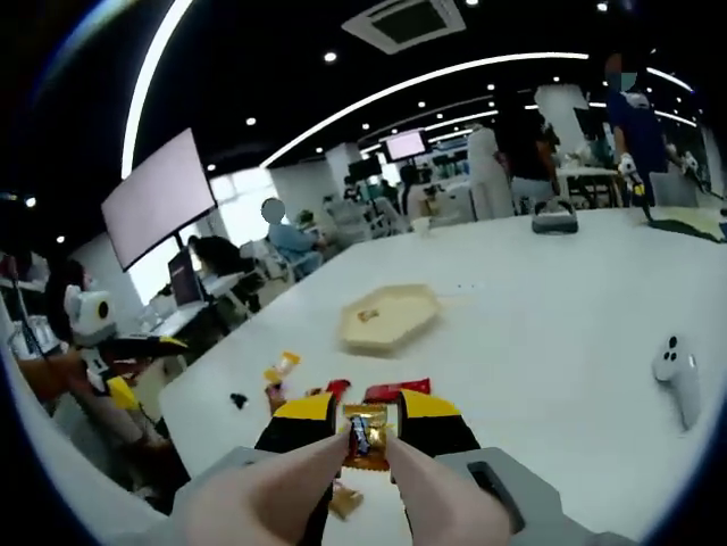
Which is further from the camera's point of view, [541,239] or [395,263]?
[395,263]

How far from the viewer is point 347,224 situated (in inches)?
109.12

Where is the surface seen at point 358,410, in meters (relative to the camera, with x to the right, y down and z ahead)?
(-0.005, 0.064, 0.108)

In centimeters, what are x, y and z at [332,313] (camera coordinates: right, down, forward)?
(-9.1, 8.0, 60.7)

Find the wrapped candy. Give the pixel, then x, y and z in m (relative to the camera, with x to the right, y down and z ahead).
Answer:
(365,437), at (-0.001, 0.071, 0.093)

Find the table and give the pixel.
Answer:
(545, 308)

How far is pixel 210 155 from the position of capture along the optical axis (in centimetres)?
336.9

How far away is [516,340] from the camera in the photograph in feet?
0.988

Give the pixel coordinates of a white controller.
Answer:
[678,388]

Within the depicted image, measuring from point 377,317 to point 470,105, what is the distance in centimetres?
656.9

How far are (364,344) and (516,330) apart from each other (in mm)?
255

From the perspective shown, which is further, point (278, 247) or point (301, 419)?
point (278, 247)

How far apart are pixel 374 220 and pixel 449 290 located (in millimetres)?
2325

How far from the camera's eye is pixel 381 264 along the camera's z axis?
33.18 inches

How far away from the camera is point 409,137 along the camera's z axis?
101.90 inches

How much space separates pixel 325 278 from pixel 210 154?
14.415 feet

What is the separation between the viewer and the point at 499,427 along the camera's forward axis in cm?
19.7

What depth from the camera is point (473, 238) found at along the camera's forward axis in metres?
0.782

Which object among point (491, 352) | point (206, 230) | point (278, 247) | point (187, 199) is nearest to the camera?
point (491, 352)

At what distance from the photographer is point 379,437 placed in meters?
0.093
